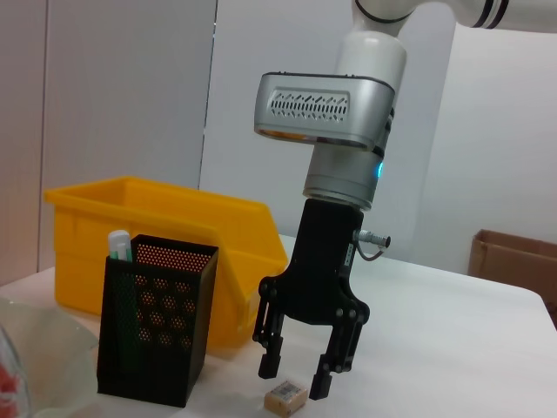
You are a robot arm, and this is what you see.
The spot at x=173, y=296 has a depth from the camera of 15.3in.
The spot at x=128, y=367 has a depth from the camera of 15.9in.
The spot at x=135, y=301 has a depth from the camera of 15.5in.
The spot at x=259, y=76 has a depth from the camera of 36.9in.
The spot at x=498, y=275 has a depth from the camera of 105.2in.
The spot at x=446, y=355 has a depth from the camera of 22.1in.
